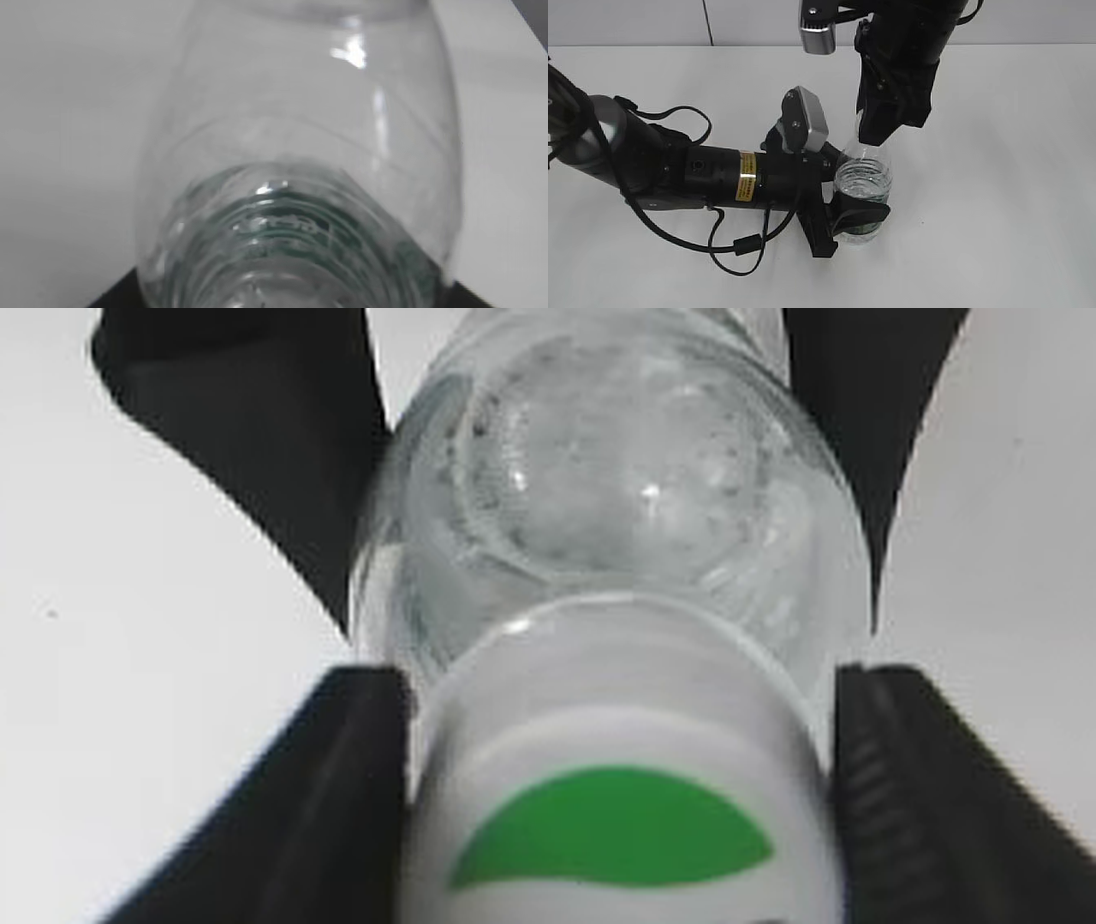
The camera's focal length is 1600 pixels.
how much further does the gripper need to advance to be level with the bottle at pixel (x=615, y=469)
Answer in a sentence. Answer: Looking down the gripper's axis, the fingertips are behind the bottle at pixel (x=615, y=469) by 4.2 centimeters.
What lateral offset separates the white cap at pixel (x=615, y=909) from the gripper's fingertips? Answer in a sentence. Answer: The horizontal offset in the image from the tool tip to the white cap at pixel (x=615, y=909) is 0.1 centimeters left.
To line the hand up with the bottle at pixel (x=615, y=469), how far left or right, and how far up or down? Answer in a sentence. Answer: For the TCP to aim directly at the bottle at pixel (x=615, y=469), the required in-plane correction is 0.0 centimeters left and 0.8 centimeters up.
Tell me the distance from the viewpoint to the white cap at pixel (x=615, y=909). Answer in a sentence. Answer: The estimated depth of the white cap at pixel (x=615, y=909) from the camera is 10.5 centimeters.
